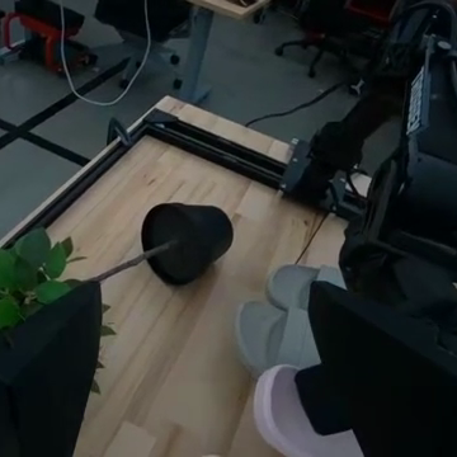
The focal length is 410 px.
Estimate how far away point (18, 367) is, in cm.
6.3
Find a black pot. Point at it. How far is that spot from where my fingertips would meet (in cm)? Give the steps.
Where the fingertips would meet: pixel (208, 304), depth: about 11.0 cm
Black pot: pixel (187, 241), depth: about 58.5 cm
Forward = object depth - fingertip depth = 58.5 - 11.0 = 47.5 cm
Right of the fingertips: about 1.3 cm
Down from the fingertips: about -0.6 cm
Straight-line distance = sqrt(forward^2 + right^2 + down^2) = sqrt(47.5^2 + 1.3^2 + (-0.6)^2) = 47.5 cm
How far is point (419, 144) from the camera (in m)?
0.303
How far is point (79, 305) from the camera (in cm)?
8.9
